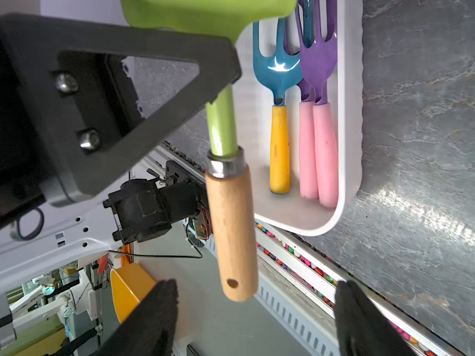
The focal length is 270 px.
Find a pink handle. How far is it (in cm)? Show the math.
Pixel: (308, 171)
Edge pixels: (304, 102), (309, 198)
Apparent size = sqrt((309 - 304)^2 + (198 - 102)^2) = 96 px
Actual size ≈ 9.8 cm
Depth = focal length * actual size / apparent size = 270 * 9.8 / 96 = 27.6 cm
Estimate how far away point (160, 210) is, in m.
0.426
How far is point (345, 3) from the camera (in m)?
0.201
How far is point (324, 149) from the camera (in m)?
0.270
